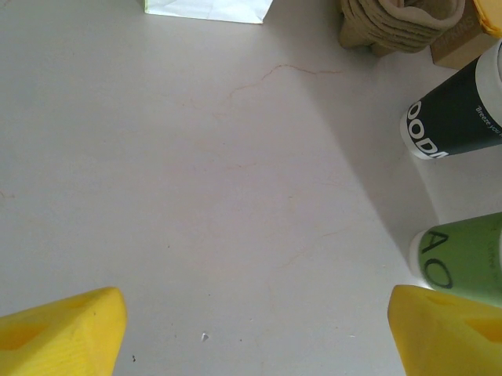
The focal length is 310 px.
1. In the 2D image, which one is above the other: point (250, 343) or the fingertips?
the fingertips
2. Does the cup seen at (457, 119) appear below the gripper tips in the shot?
no
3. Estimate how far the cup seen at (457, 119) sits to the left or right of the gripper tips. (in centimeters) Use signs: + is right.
+17.5
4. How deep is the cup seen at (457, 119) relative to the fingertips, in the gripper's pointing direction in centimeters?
19.4
